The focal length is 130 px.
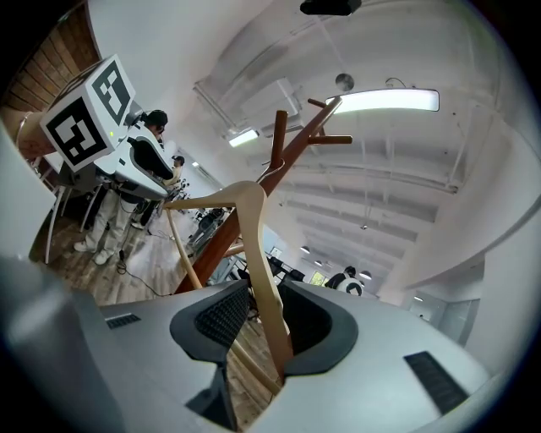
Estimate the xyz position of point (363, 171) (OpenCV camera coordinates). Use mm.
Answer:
(1760, -842, 2029)

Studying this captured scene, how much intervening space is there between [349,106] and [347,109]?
0.04 meters

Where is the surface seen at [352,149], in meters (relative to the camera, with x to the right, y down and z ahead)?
(1.504, -1.207, 1.923)

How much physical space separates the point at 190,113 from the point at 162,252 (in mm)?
3700

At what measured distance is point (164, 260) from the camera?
5.675 ft

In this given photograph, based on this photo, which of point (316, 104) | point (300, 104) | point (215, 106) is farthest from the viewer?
point (215, 106)

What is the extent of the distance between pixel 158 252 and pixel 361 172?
13.040ft

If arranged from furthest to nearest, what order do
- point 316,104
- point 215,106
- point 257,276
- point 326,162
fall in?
point 326,162, point 215,106, point 316,104, point 257,276

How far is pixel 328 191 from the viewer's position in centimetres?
362.8

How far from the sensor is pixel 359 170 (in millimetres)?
2064

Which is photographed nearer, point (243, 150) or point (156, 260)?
point (156, 260)

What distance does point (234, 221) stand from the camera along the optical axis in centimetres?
17.2

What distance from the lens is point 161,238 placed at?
7.221 ft

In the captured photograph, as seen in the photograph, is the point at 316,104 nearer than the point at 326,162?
Yes

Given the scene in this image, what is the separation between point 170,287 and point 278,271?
2.02 metres

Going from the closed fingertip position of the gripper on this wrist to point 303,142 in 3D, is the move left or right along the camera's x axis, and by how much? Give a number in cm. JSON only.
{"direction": "right", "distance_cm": 7.1}

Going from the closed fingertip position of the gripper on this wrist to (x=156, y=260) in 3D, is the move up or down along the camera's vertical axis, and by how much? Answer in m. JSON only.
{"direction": "down", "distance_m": 0.652}

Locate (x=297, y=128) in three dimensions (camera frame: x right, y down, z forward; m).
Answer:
(0.377, -1.215, 1.546)

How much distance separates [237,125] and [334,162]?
2.09 meters

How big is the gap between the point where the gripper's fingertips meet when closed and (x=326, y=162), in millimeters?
2900

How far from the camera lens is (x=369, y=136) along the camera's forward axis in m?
1.53

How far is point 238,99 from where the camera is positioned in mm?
1947

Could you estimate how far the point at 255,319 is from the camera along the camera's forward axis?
1914 millimetres

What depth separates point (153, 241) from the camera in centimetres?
189.5

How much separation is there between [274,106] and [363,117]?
1.32 metres

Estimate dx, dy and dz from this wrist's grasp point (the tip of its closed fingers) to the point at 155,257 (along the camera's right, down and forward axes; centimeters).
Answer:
(-183.1, 62.1, 149.5)
